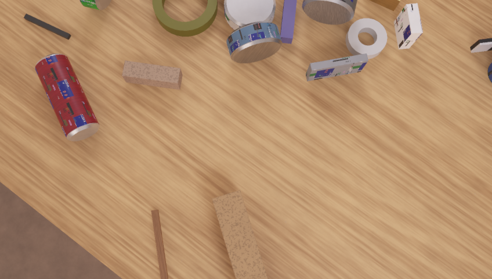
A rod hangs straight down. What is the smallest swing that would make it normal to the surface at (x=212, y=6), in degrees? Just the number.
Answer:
0
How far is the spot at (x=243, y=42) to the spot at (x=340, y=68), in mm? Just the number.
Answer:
161
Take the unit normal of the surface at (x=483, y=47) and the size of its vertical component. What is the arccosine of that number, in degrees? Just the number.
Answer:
89
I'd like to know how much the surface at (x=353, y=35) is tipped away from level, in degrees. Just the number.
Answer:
0
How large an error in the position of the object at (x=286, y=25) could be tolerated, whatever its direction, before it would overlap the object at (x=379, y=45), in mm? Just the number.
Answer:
90
